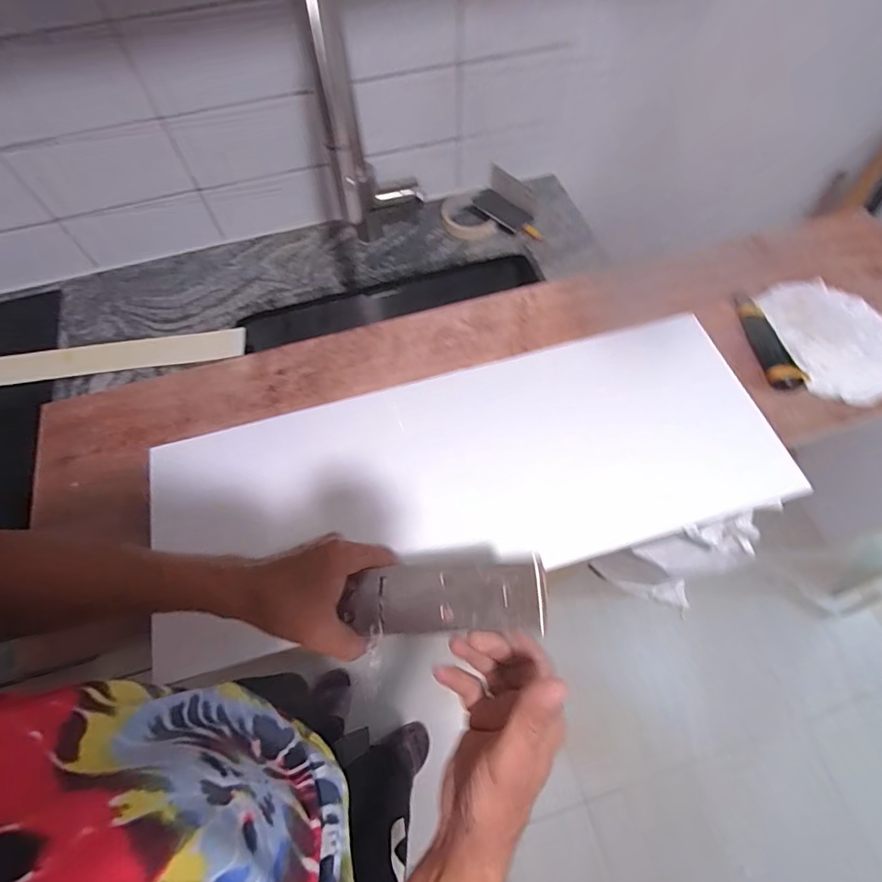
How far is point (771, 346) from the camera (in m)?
0.61
